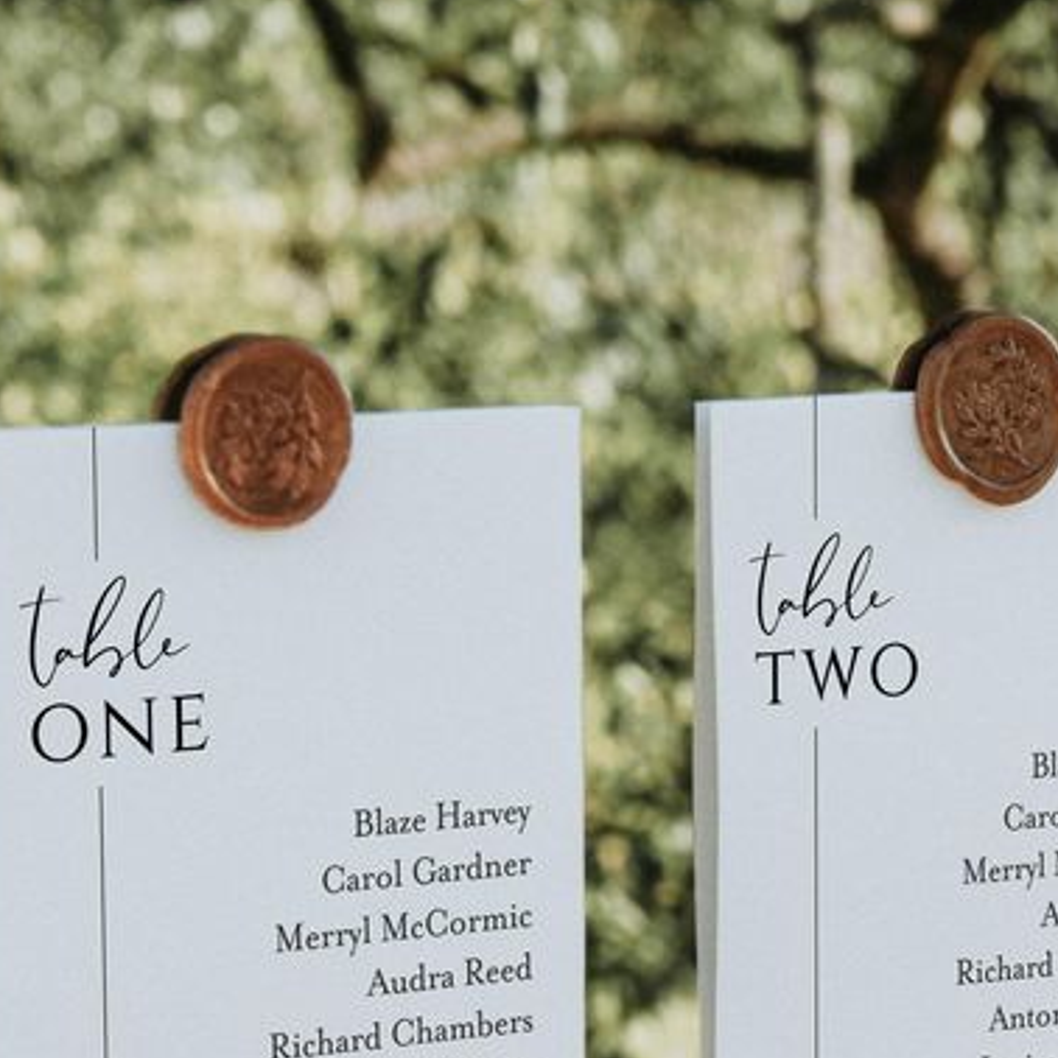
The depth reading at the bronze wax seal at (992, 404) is 89.5 centimeters.
